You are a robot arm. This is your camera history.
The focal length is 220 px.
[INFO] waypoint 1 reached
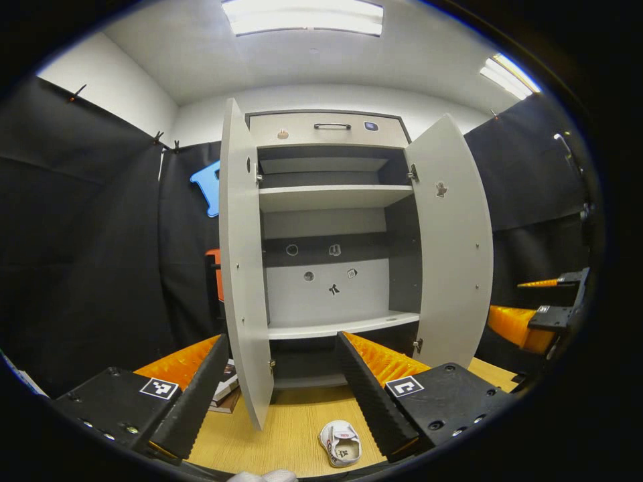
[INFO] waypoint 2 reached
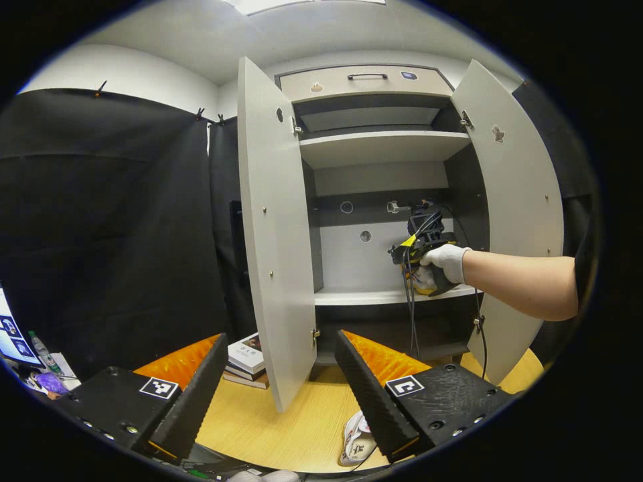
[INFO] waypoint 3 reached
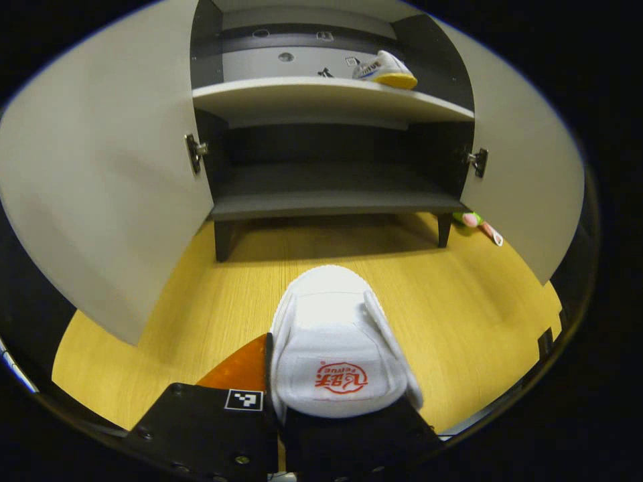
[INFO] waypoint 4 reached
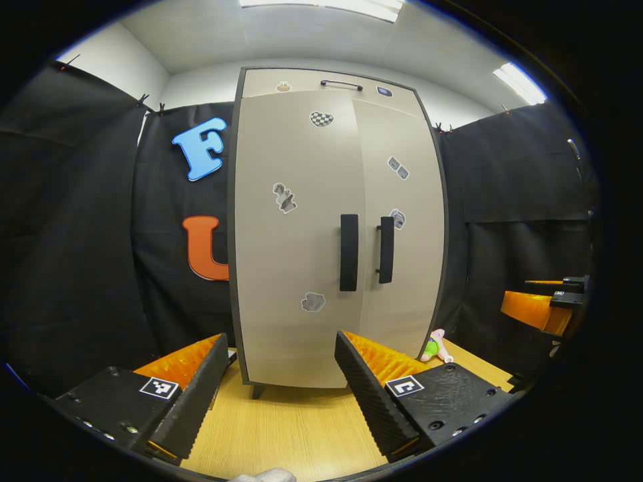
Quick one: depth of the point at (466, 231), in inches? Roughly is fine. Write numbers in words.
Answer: forty-one inches
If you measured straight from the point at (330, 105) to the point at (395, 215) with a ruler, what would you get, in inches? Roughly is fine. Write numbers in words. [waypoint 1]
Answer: sixty-nine inches
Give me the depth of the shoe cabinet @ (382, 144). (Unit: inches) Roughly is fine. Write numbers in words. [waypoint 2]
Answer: twenty-one inches
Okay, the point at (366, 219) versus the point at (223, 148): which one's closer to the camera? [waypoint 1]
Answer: the point at (223, 148)
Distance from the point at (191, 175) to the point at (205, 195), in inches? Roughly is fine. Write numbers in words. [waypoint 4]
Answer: six inches
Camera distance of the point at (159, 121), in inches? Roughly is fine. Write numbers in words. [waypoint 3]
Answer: five inches
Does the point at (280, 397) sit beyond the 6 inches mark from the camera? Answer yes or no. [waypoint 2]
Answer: yes
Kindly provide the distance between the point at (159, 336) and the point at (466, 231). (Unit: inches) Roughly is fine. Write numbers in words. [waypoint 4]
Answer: seventy-two inches
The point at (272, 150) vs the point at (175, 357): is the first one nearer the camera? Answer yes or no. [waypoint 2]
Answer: no
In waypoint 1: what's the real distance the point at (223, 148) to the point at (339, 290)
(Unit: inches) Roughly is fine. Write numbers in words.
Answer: twenty-nine inches
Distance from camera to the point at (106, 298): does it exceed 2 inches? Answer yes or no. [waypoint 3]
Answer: yes
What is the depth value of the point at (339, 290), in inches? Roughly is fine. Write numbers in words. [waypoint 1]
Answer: thirty-four inches
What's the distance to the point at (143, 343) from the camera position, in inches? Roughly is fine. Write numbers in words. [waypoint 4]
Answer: twenty-six inches
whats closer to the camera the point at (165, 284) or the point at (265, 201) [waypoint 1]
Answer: the point at (265, 201)
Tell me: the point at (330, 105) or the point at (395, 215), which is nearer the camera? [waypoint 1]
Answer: the point at (395, 215)
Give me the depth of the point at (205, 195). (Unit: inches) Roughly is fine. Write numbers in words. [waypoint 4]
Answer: thirty-five inches
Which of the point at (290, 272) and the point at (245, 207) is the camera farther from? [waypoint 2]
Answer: the point at (290, 272)
